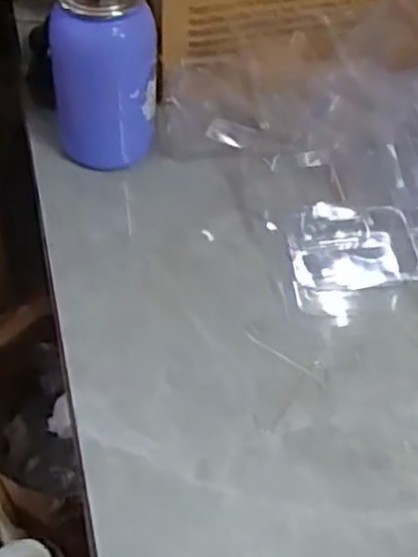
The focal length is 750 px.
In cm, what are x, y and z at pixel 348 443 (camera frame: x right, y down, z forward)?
(8.1, 9.4, 44.1)

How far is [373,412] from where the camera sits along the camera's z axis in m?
0.453

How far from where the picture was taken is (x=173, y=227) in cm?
54.9

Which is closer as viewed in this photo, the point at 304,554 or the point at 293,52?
the point at 304,554

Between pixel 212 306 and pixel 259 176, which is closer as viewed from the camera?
pixel 212 306

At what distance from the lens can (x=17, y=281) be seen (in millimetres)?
841

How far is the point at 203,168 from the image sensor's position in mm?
578

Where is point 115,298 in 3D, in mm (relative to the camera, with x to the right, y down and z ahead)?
(-63, 13, 507)

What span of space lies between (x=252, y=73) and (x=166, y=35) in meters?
0.080

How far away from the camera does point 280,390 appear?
1.515ft

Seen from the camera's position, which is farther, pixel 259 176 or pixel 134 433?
pixel 259 176

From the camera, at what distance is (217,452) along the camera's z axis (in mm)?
430

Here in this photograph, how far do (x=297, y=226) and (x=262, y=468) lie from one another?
0.180 m

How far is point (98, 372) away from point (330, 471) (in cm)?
14.7

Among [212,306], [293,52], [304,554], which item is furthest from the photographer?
[293,52]

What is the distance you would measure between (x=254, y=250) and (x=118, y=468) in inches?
7.36

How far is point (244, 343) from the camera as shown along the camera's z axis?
48.6 cm

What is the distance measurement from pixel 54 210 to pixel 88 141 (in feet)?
0.205

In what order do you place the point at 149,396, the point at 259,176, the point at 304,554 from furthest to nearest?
the point at 259,176 → the point at 149,396 → the point at 304,554

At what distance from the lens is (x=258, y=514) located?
0.411 meters

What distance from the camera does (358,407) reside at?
45.5 cm

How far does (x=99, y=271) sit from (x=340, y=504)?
8.73 inches

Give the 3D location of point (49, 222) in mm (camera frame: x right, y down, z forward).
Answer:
(-116, -41, 543)
